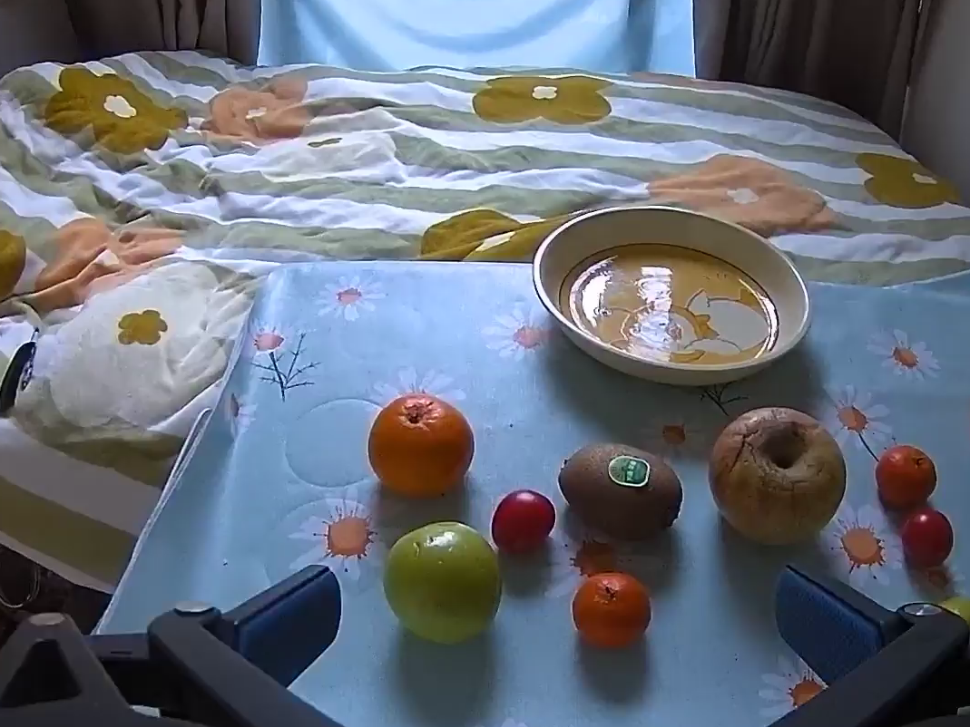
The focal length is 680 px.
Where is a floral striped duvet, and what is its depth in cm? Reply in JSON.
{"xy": [112, 208], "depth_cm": 90.6}
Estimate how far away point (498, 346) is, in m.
0.453
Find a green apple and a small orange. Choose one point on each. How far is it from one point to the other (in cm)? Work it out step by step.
Green apple: at (444, 584), depth ≈ 28.1 cm
Small orange: at (419, 445), depth ≈ 34.2 cm
Gap in the image plane ≈ 6.1 cm
Depth gap = 34.2 - 28.1 = 6.1 cm
Straight-line distance = sqrt(gap in the image plane^2 + depth gap^2) = sqrt(6.1^2 + 6.1^2) = 8.6 cm
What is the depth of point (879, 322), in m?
0.493
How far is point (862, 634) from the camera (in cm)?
10.7
